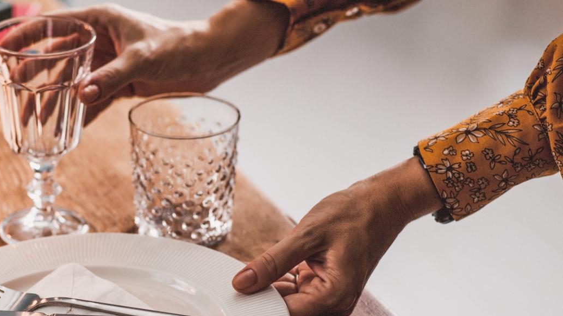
Prompt: Longest visible extent of the ribbed glass tumbler? Reply in plain English.
Response: I make the ribbed glass tumbler about 0.115 m.

Prompt: Find the distance between the textured drinking glass at (41, 112) and the silver fork at (33, 301). Reply in plain English.
Response: Close to 0.178 m.

Prompt: What does the textured drinking glass at (41, 112) measure lengthwise? Reply in plain English.
Response: It comes to about 0.170 m.

Prompt: The ribbed glass tumbler: how wide? Reply in plain English.
Response: Around 0.079 m, I'd say.

Prompt: What's the distance between the ribbed glass tumbler at (184, 166) and the orange patterned cuff at (487, 154)? Reply in plain English.
Response: Roughly 0.225 m.

Prompt: Which is farther out, the silver fork or the ribbed glass tumbler? Reply in plain English.
Response: Probably the ribbed glass tumbler.

